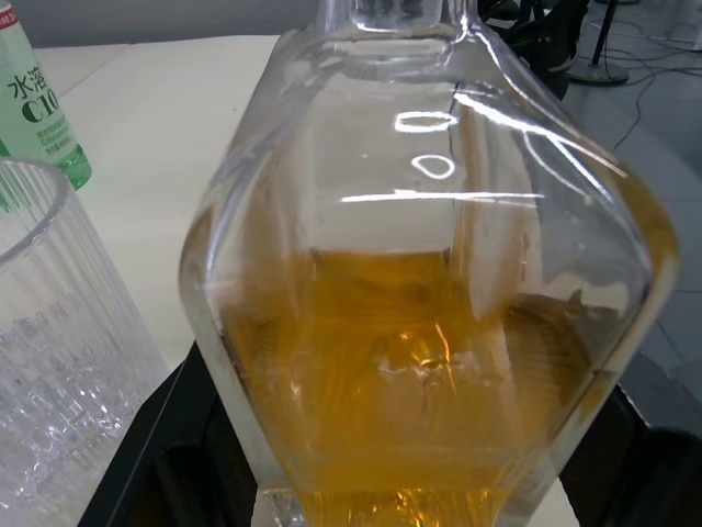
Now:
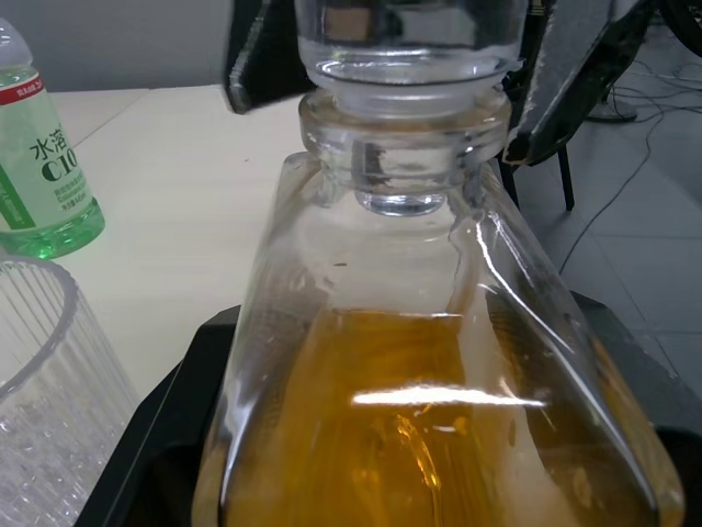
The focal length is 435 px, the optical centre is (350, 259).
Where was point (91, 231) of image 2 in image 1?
[76, 179]
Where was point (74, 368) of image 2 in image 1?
[70, 253]
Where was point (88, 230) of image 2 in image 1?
[73, 177]
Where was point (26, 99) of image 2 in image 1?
[1, 31]
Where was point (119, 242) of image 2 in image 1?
[107, 188]
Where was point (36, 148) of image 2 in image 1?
[15, 86]
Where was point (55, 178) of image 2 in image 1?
[36, 119]
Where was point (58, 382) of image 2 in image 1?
[55, 264]
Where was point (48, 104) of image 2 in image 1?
[24, 40]
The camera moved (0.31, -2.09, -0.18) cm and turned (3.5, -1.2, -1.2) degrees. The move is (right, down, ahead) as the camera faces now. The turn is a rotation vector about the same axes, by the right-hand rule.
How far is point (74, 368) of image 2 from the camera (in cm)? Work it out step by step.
Same point in image 1: (70, 253)
Lens distortion: small
Corrected for the turn = (70, 253) rotated by (-3.5, 1.2, 1.2) degrees = (82, 274)
Shift in y = 274 − 368 = -94 px
Pixels from centre = 274 − 259 = 15 px
Depth = (focal length × move down − pixels from centre × move ahead) ÷ shift = (435 × (-2.09) − 15 × (-0.18)) ÷ (-94) = (-909.15 − (-2.7)) ÷ (-94) = -906.45 ÷ (-94) = 9.6 cm
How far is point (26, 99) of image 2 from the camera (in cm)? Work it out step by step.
Same point in image 1: (1, 31)
Lens distortion: small
Corrected for the turn = (1, 31) rotated by (-3.5, 1.2, 1.2) degrees = (30, 60)
Shift in y = 60 − 99 = -39 px
Pixels from centre = 60 − 259 = -199 px
Depth = (focal length × move down − pixels from centre × move ahead) ÷ shift = (435 × (-2.09) − (-199) × (-0.18)) ÷ (-39) = (-909.15 − 35.82) ÷ (-39) = -944.97 ÷ (-39) = 24.2 cm
